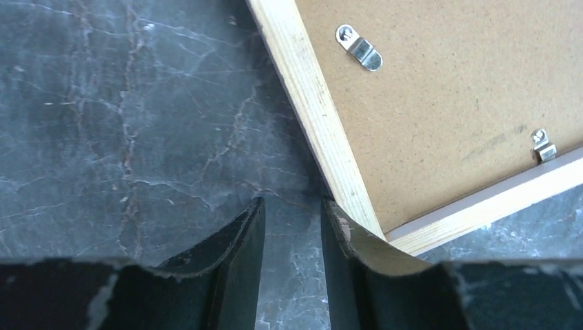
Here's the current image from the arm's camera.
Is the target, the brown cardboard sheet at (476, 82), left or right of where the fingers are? Right.
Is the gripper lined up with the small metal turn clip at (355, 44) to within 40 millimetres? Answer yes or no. No.
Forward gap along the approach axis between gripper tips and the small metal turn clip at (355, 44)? 43 millimetres.
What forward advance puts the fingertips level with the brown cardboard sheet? 40 millimetres.
